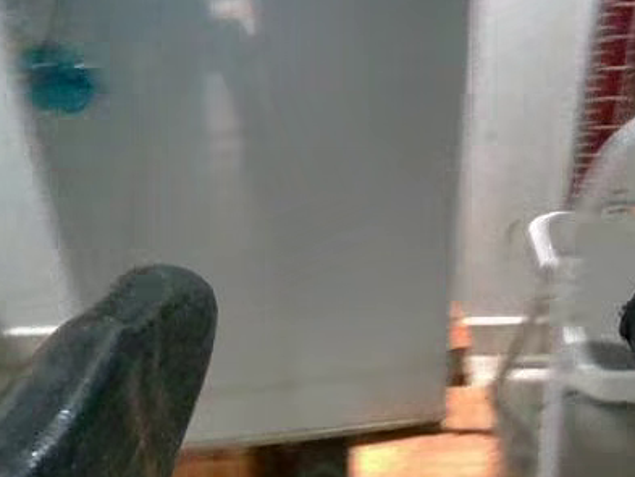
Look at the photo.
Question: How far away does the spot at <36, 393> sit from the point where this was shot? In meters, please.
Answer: roughly 0.066 metres

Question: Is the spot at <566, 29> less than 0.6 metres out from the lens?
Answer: no

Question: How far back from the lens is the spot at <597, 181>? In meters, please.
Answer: roughly 0.632 metres

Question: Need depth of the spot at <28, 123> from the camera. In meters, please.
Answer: roughly 0.676 metres

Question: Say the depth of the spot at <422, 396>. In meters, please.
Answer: roughly 0.882 metres

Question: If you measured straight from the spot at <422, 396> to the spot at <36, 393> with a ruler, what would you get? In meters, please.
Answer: roughly 0.858 metres

